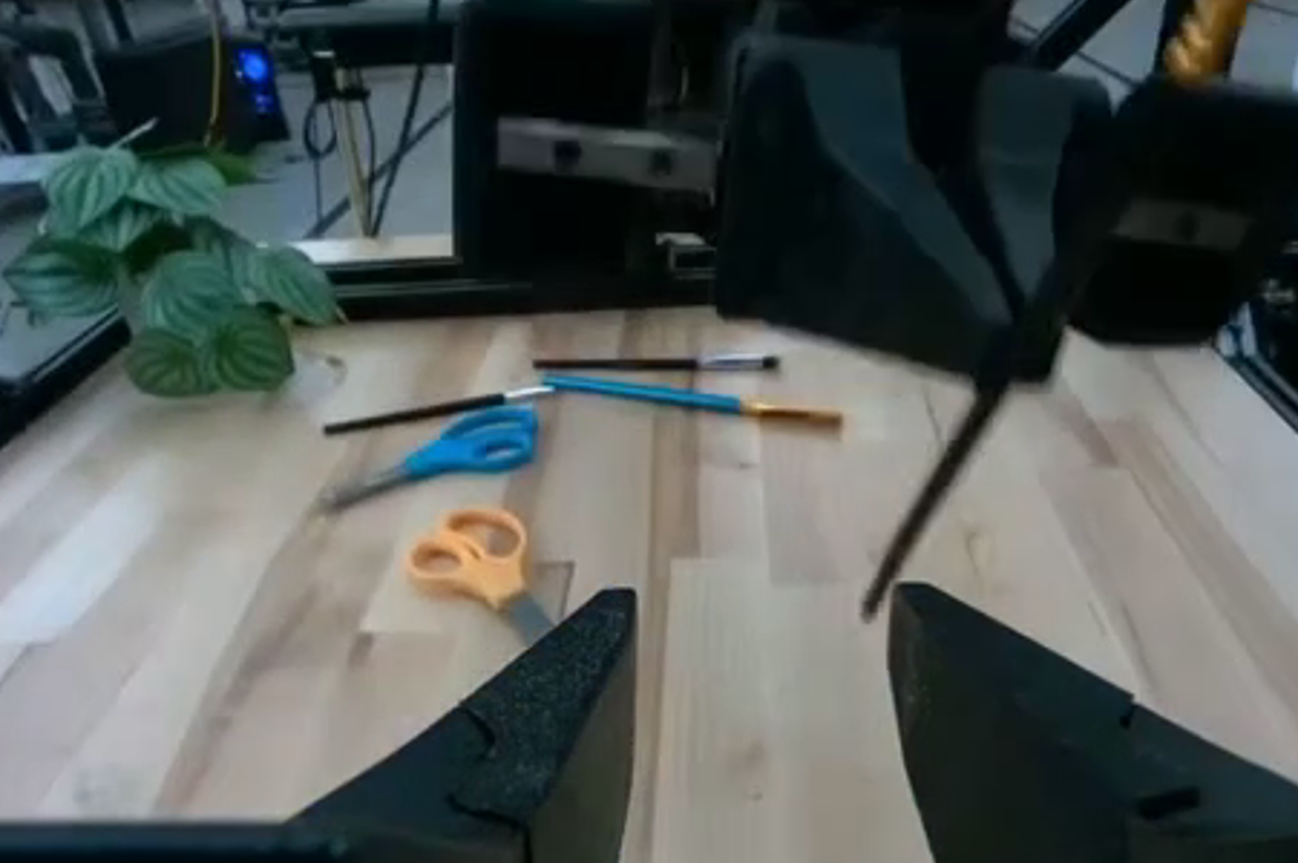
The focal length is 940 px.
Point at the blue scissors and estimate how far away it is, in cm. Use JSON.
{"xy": [487, 441], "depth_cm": 50.4}
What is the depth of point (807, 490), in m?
0.459
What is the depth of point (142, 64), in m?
3.837
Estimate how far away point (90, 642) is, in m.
0.395
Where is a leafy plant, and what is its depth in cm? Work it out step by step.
Location: (130, 254)
Endpoints: (46, 179), (287, 337)
Size in pixels = √((287 - 46)² + (337 - 179)²) = 288 px
Real size ≈ 17.2 cm
Depth = focal length · real size / size in pixels = 940 · 17.2 / 288 = 56.1 cm
